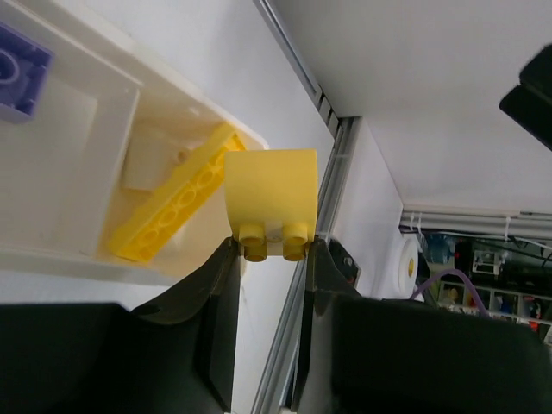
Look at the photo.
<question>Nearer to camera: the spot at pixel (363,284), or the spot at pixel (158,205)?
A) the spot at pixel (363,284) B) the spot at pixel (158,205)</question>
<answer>B</answer>
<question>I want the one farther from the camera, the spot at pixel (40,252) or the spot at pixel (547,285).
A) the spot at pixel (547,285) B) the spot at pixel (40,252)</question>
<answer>A</answer>
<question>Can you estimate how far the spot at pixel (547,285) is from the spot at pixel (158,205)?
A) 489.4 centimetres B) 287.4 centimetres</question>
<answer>A</answer>
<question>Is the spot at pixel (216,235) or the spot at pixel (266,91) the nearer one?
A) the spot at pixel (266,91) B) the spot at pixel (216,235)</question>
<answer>B</answer>
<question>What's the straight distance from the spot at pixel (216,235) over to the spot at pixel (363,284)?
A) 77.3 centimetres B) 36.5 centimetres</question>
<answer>B</answer>
